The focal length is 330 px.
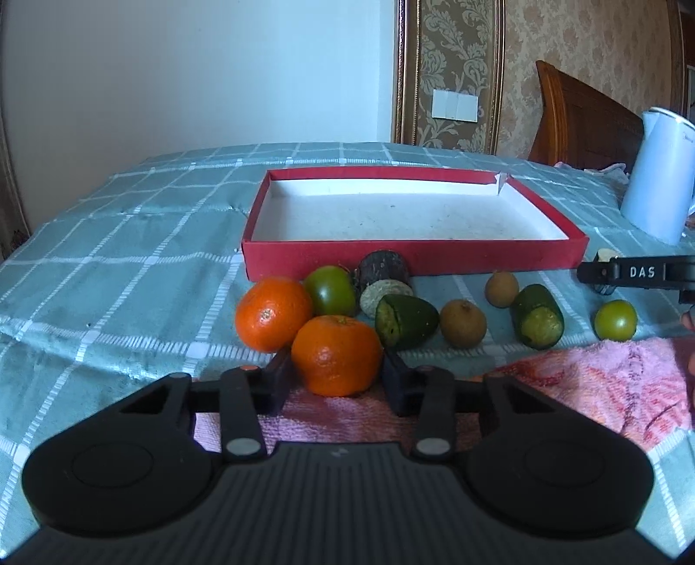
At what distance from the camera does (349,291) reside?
0.615ft

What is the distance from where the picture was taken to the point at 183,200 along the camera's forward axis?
14.90 inches

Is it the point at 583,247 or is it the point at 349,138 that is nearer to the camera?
the point at 583,247

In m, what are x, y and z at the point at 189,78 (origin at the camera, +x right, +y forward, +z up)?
(-0.404, 0.689, 0.527)

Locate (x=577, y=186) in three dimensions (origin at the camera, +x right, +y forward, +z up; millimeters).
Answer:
(509, 536, 188)

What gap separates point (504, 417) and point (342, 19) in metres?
0.99

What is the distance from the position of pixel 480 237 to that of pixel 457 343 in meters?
0.17

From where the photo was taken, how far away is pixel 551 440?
0.175 feet

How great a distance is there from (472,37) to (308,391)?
106.2 centimetres

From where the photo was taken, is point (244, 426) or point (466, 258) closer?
point (244, 426)

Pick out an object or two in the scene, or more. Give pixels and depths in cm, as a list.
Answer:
- empty red tray [412, 256]: 22.8 cm
- wooden headboard [582, 121]: 93.1 cm
- pink towel [608, 382]: 11.7 cm
- orange [336, 360]: 12.8 cm
- small green tomato [614, 319]: 16.1 cm

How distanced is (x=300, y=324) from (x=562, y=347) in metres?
0.17

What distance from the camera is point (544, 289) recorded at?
0.601 ft

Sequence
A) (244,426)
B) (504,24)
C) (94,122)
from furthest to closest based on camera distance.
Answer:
1. (504,24)
2. (94,122)
3. (244,426)

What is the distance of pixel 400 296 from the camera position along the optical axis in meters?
0.18

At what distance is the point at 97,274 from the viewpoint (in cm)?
23.7

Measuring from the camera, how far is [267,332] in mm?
153

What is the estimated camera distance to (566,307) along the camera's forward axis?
0.697ft
